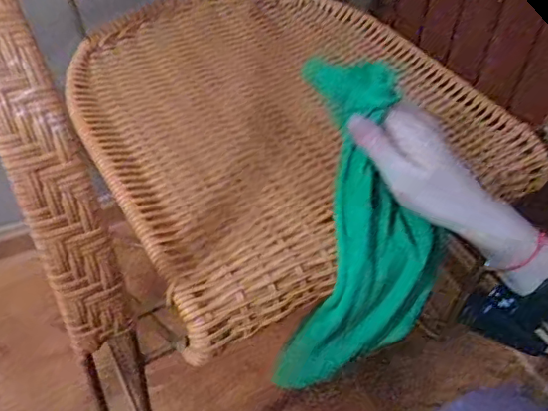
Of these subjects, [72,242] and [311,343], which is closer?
[72,242]

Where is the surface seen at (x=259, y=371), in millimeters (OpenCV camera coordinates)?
(-21, 242, 834)

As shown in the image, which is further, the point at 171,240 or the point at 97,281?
the point at 171,240

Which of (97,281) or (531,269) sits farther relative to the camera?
(531,269)

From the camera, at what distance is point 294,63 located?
676 millimetres

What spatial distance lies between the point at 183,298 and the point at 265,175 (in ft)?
0.512

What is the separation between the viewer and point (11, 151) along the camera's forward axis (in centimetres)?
32.0

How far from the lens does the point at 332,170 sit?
21.25 inches

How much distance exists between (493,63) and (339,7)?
21.0cm

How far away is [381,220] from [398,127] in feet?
0.281

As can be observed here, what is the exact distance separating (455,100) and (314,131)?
0.170m

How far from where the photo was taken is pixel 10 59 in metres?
0.316

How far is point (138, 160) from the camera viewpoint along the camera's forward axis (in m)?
0.516

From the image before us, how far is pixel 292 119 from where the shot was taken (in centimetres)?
57.9

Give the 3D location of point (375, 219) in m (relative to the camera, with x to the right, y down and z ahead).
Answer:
(0.084, 0.012, 0.472)

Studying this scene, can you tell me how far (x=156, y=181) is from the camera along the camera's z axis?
1.656 feet

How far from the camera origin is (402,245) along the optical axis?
0.488 m

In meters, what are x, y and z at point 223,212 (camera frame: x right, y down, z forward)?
(-0.043, 0.006, 0.488)

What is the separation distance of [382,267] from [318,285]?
0.246 feet

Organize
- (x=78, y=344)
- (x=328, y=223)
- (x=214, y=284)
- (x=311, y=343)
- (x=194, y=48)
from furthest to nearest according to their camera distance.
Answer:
(x=194, y=48) > (x=311, y=343) > (x=328, y=223) > (x=214, y=284) > (x=78, y=344)

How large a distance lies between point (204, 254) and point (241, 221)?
47mm

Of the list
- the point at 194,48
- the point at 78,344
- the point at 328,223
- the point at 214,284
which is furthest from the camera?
the point at 194,48

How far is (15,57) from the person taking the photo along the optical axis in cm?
31.7
